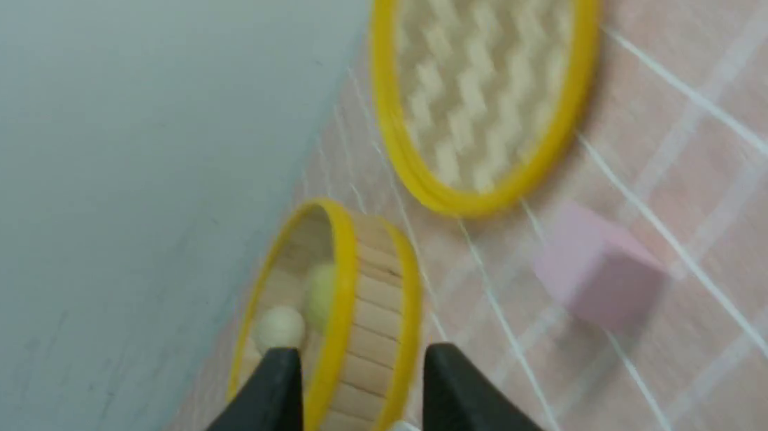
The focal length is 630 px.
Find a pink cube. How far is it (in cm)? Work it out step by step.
Pixel: (601, 274)
Edge pixels: (576, 315), (623, 228)
Size in the image = sqrt((623 - 576)^2 + (315 - 228)^2) = 99 px
Actual size: about 4.2 cm
Distance from the camera = focal length * actual size / size in the image = 630 * 4.2 / 99 = 26.7 cm
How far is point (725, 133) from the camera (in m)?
0.256
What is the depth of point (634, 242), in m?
0.275
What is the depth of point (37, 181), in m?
0.760
